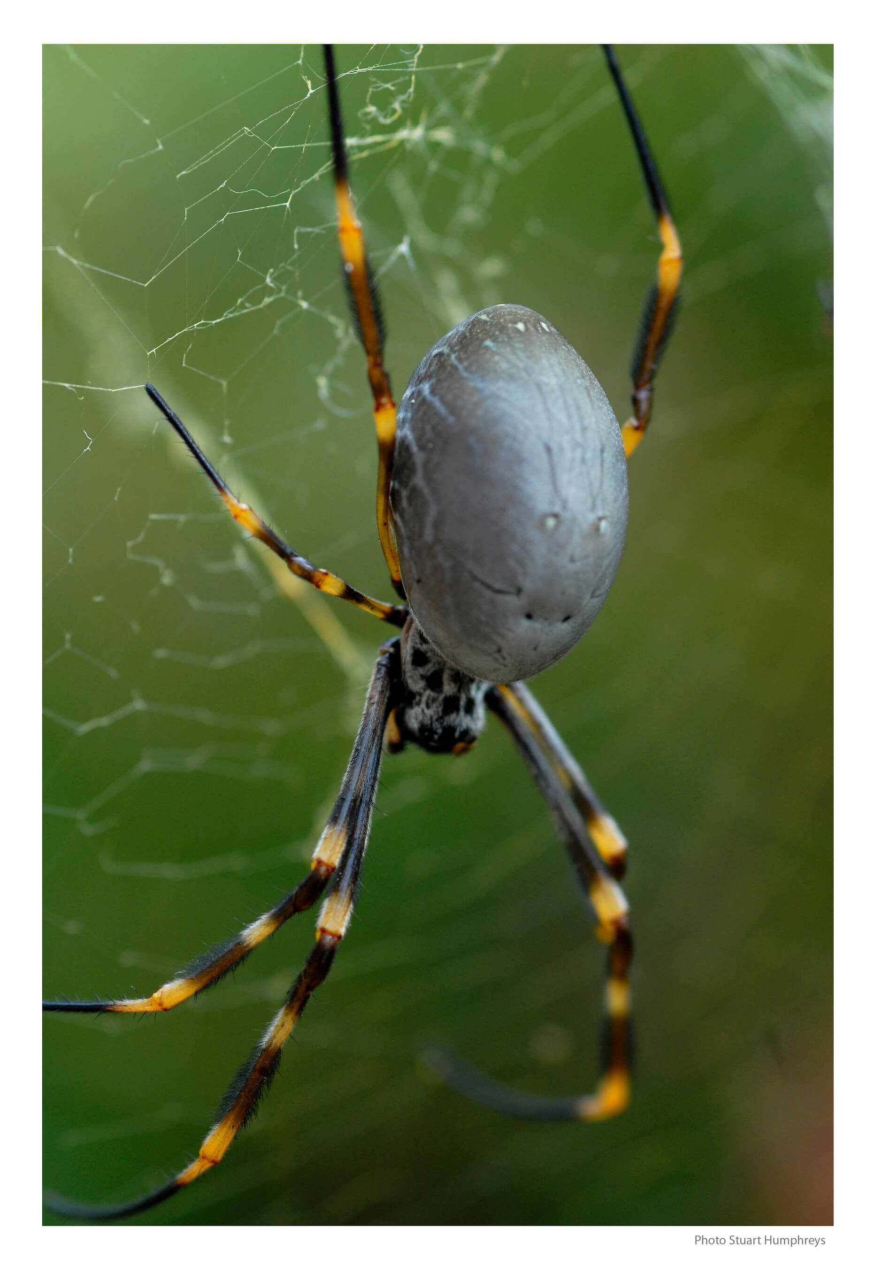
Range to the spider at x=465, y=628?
I'd say 7.5 centimeters.

